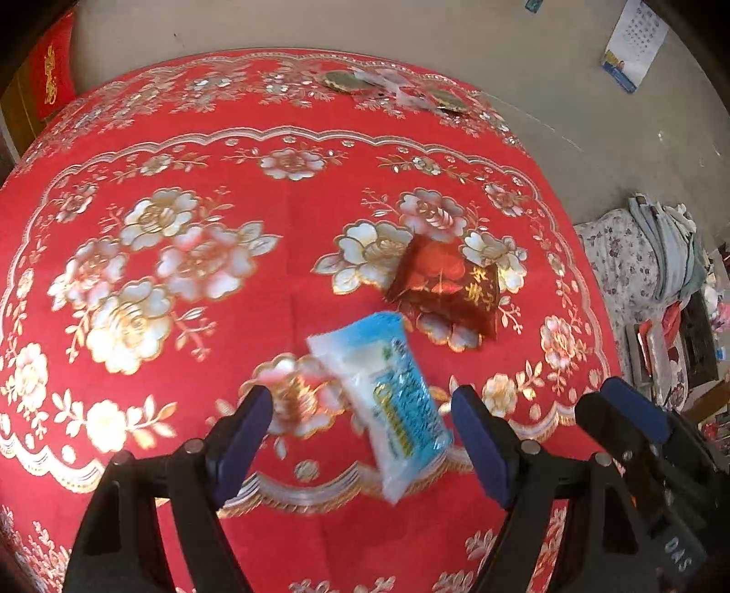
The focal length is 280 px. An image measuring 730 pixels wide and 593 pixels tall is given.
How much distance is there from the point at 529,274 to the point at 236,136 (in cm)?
27.4

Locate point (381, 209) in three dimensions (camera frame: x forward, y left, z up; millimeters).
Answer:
(187, -15, 73)

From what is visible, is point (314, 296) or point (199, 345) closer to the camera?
point (199, 345)

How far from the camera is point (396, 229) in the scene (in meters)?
0.18

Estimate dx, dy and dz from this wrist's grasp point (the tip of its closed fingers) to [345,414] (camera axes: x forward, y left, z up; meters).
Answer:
(0.002, 0.008, -0.015)

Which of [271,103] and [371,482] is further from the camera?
[271,103]

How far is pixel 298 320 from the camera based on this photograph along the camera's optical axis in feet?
0.47

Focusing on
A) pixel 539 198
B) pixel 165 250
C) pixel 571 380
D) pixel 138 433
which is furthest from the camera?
pixel 539 198

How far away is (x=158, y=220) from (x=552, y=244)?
34.2 centimetres

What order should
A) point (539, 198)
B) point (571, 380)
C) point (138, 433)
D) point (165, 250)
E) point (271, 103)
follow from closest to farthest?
point (138, 433), point (165, 250), point (571, 380), point (271, 103), point (539, 198)

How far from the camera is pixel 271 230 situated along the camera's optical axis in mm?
161

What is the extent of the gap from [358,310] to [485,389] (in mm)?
91

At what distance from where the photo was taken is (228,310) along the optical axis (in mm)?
137

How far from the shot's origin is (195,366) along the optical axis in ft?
0.40

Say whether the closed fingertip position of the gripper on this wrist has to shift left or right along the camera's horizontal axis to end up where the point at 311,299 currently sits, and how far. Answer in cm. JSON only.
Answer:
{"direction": "left", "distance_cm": 2.6}

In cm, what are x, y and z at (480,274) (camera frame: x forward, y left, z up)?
(14.9, -6.8, 2.3)

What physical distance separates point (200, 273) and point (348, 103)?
0.24 meters

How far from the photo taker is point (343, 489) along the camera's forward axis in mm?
118

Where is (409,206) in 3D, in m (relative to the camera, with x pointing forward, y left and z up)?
(0.195, -0.036, 0.080)

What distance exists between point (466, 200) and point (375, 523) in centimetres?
24.5

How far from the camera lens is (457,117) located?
0.951 feet

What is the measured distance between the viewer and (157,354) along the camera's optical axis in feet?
0.39

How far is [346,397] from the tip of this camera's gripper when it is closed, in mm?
11

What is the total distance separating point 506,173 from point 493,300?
0.673ft

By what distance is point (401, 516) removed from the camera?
118 mm

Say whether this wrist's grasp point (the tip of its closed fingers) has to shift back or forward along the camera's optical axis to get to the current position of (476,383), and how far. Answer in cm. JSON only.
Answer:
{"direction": "forward", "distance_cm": 2.5}
